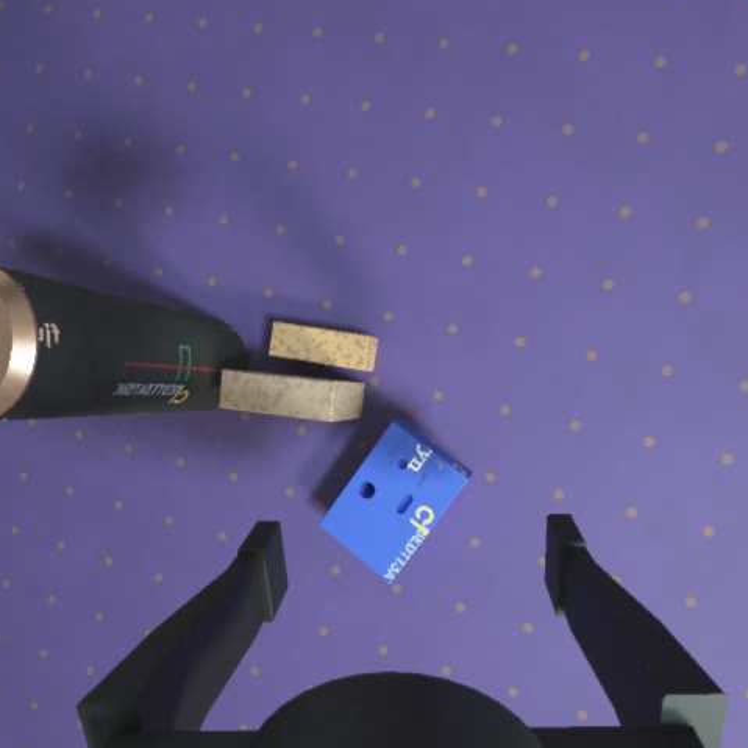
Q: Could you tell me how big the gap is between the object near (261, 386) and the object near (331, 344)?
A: 0.3 inches
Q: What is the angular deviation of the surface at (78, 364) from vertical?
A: 0 degrees
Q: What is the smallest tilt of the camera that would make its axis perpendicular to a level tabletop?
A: 17 degrees
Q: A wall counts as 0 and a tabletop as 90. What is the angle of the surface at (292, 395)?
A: 90 degrees
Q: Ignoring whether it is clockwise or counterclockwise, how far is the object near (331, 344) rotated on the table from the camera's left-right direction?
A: 9 degrees
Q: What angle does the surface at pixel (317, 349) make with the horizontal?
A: 0 degrees
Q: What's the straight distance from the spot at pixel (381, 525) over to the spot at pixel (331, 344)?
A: 3.8 inches
